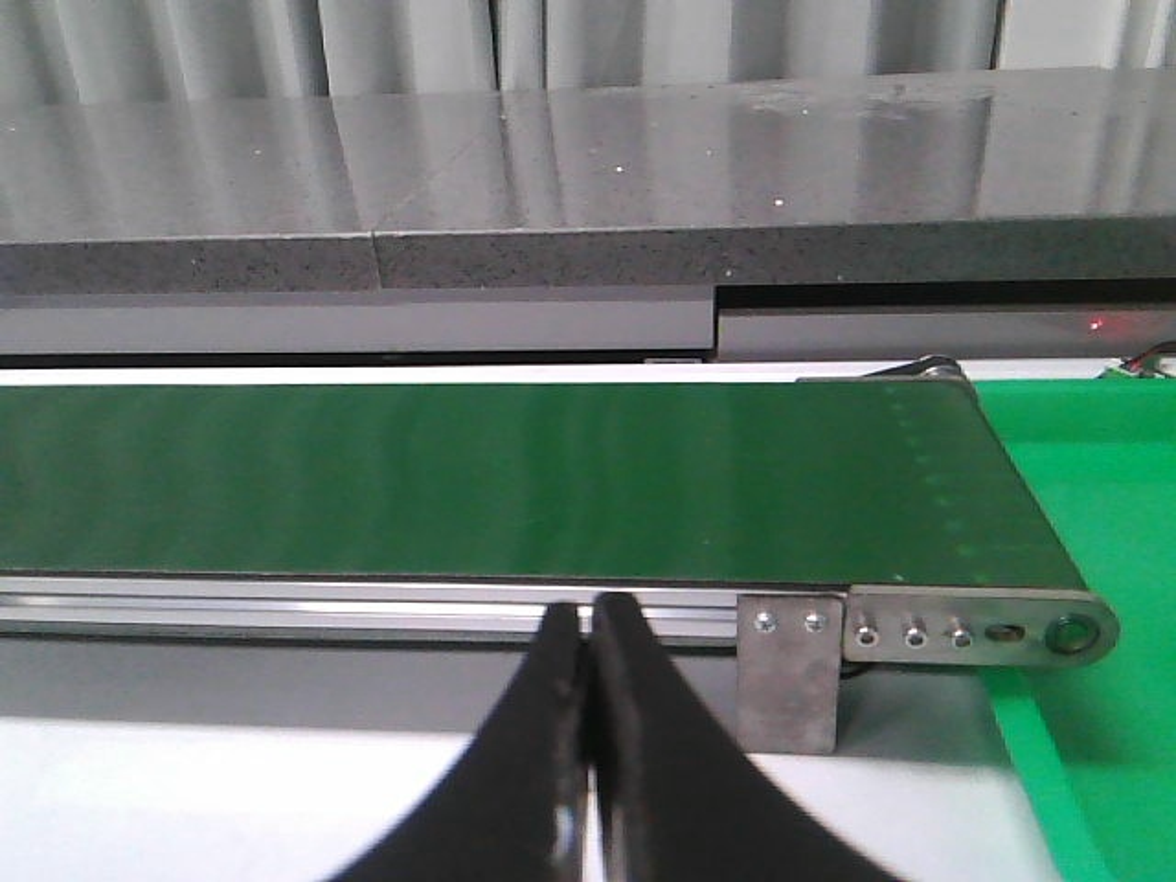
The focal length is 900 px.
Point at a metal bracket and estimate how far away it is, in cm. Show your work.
Position in the image: (791, 633)
Edge pixels: (739, 673), (838, 673)
Apparent span = 838 - 739 = 99 px
True span ≈ 3.2 cm
Distance = focal length × true span / apparent span = 900 × 3.2 / 99 = 29.1 cm
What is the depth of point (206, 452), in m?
0.392
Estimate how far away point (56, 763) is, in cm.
33.4
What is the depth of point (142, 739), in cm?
34.2
